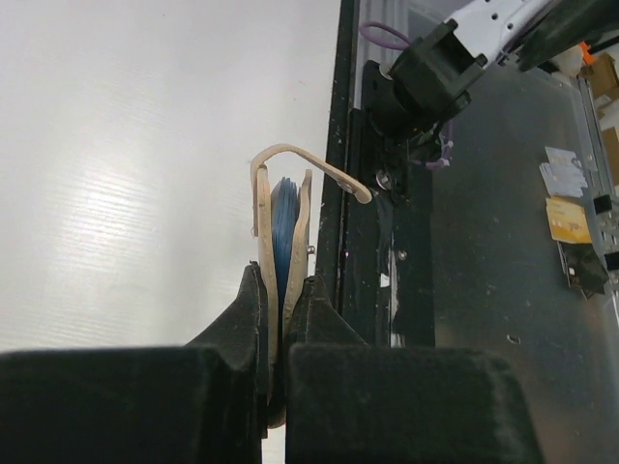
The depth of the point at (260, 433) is 6.1 centimetres.
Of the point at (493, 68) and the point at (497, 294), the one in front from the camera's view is the point at (497, 294).
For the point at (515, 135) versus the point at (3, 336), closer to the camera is the point at (3, 336).
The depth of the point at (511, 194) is 58.8 centimetres.
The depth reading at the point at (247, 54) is 45.2 centimetres.
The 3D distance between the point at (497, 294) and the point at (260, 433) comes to 51.7 centimetres.
